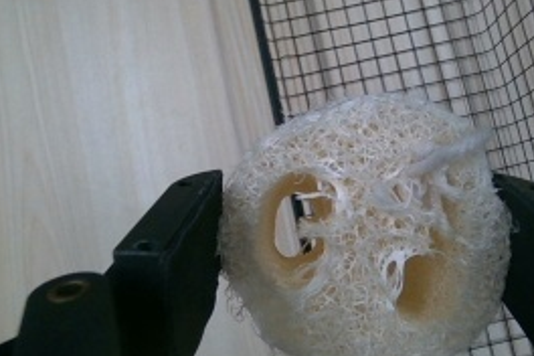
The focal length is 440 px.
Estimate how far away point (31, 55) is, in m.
0.30
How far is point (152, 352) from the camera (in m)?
0.07
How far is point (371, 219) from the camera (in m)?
0.08
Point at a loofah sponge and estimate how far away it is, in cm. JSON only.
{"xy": [375, 302], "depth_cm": 8.3}
